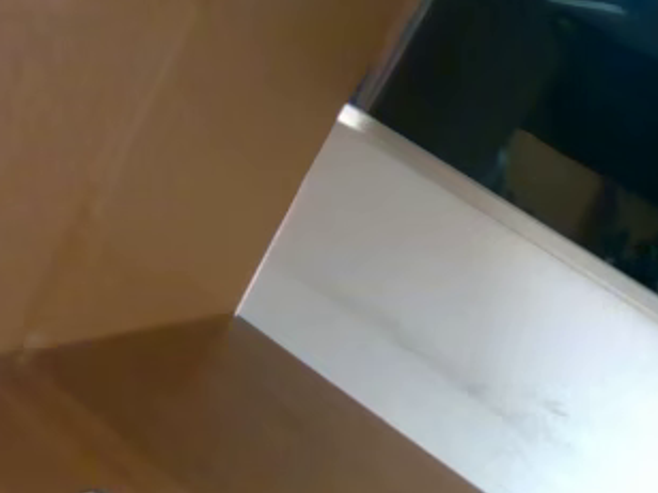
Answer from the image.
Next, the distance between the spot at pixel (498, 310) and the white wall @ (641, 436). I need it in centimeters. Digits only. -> 27.3
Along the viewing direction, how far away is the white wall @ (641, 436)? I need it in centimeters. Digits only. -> 90.4
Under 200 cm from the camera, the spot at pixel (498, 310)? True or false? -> True
